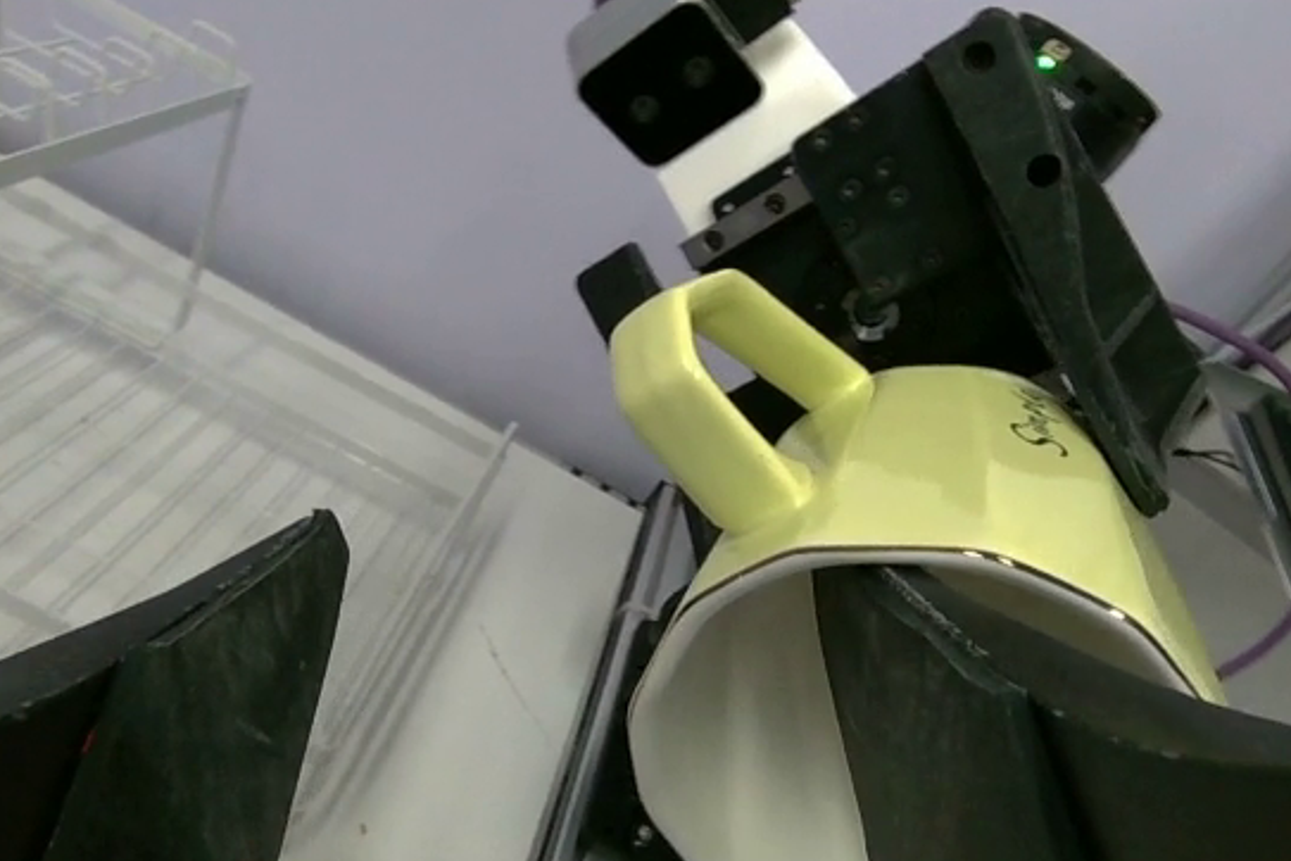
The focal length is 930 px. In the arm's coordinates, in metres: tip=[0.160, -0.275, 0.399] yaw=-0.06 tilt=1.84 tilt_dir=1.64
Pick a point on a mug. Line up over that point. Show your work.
Mug: at (952, 469)
Where the gripper would land: (575, 537)
Gap right in the image ≈ 0.047 m
Gap up in the image ≈ 0.002 m
Image right, in the arm's axes = (cos(yaw), sin(yaw)) = (cos(-0.06), sin(-0.06)) = (0.998, -0.060)
Image up, in the arm's axes = (-sin(yaw), cos(yaw)) = (0.060, 0.998)
Move = gap right × image right + gap up × image up = 0.047 × (0.998, -0.060) + 0.002 × (0.060, 0.998) = (0.047, -0.001) m
New position = tip + move = (0.160, -0.275) + (0.047, -0.001) = (0.207, -0.276) m
Distance to move = √(0.047² + (-0.001)²) = 0.047 m
Lined up before the move (within 0.02 m)? 0.047 ≥ 0.02, so no
